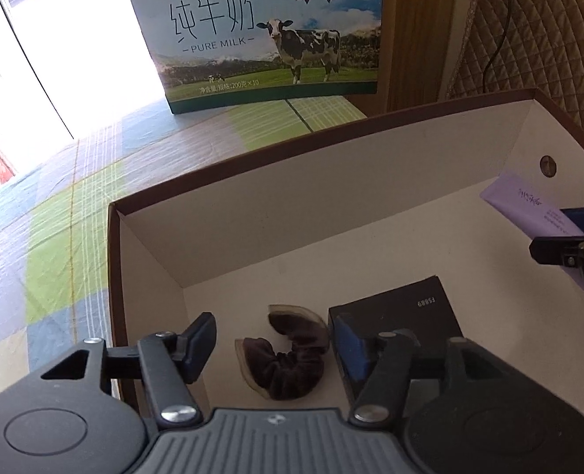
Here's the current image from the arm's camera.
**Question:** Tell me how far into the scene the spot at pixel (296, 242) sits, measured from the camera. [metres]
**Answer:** ~0.259 m

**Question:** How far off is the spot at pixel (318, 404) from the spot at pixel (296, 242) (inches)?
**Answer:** ~4.9 in

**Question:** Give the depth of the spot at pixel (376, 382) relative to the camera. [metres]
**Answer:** ~0.073 m

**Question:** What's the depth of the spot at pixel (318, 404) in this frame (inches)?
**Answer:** ~8.0 in

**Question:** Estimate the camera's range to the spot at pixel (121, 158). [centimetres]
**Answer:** ~36.1 cm

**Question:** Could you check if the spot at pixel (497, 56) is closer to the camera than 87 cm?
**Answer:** Yes

